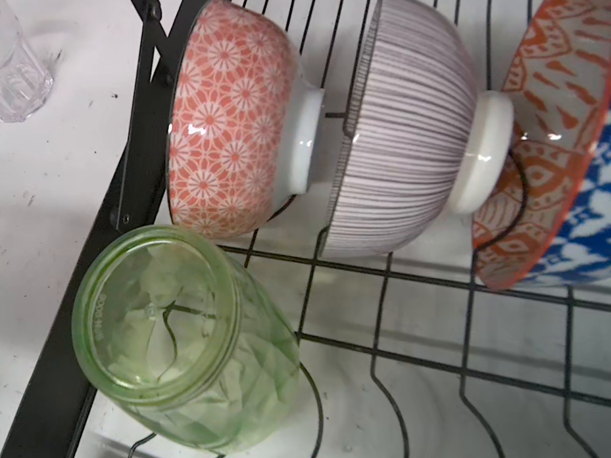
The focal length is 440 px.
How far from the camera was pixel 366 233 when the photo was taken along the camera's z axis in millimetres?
191

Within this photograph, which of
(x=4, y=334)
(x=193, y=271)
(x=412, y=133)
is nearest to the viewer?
(x=193, y=271)

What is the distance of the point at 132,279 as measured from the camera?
0.490 feet

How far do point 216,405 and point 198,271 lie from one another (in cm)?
4.3

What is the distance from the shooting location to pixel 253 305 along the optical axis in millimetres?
161

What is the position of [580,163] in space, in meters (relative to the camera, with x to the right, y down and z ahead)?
(0.076, -0.018, 0.158)

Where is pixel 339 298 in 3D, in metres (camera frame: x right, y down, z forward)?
(0.014, 0.033, 0.236)

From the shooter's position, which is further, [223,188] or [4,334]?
[4,334]

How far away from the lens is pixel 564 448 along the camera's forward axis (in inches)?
8.33

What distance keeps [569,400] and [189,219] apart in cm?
17.2

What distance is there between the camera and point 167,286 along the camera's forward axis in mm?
148

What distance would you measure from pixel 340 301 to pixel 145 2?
175 millimetres

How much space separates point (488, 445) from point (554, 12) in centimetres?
16.5

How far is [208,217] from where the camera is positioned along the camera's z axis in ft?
0.66

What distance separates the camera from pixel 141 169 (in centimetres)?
24.0

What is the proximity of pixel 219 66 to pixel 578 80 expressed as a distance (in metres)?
0.12

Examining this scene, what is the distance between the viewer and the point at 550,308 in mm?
228

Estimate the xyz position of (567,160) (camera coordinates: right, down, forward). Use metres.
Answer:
(0.076, -0.019, 0.165)

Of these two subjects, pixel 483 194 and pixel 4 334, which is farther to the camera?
pixel 4 334

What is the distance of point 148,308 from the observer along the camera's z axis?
0.478 feet

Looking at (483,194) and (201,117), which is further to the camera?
(483,194)

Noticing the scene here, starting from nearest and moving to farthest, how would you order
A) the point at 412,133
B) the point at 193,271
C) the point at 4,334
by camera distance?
the point at 193,271, the point at 412,133, the point at 4,334

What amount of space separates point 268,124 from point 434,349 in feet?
0.40
